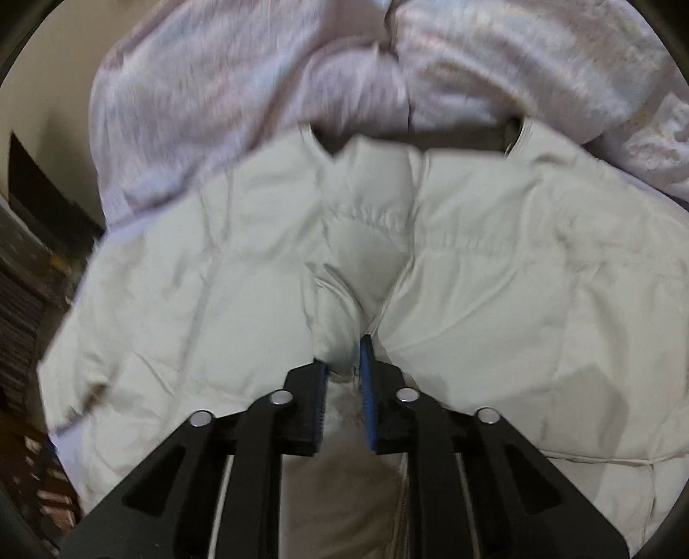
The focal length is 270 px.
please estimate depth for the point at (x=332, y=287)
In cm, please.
Approx. 12.2 cm

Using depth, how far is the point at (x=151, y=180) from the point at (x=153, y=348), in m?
Approx. 0.284 m

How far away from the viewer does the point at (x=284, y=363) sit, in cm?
Approx. 12.0 cm

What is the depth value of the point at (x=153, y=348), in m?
Approx. 0.139 m

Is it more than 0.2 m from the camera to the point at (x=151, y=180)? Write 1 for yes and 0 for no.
1

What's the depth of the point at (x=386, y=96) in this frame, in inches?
Approx. 8.0 in

